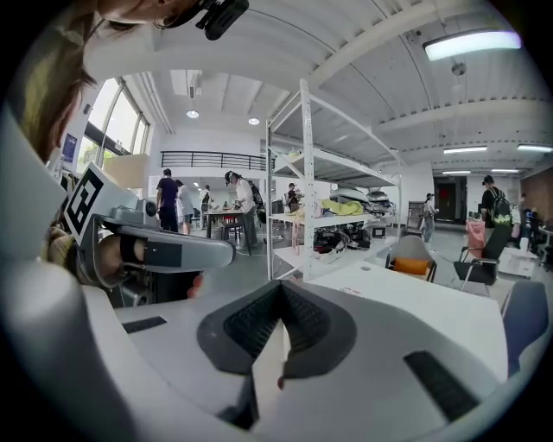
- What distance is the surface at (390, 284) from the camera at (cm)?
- I'd estimate 46 cm.
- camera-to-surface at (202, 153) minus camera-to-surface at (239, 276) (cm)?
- The surface at (202, 153) sits 427 cm further back.
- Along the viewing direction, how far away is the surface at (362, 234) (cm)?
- That's 146 cm.
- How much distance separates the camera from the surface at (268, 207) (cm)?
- I'd estimate 122 cm.
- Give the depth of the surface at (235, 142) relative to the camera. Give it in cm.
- 637 cm or so.
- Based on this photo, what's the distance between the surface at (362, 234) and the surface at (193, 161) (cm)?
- 749 cm or so.
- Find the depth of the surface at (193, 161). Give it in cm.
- About 562 cm from the camera.
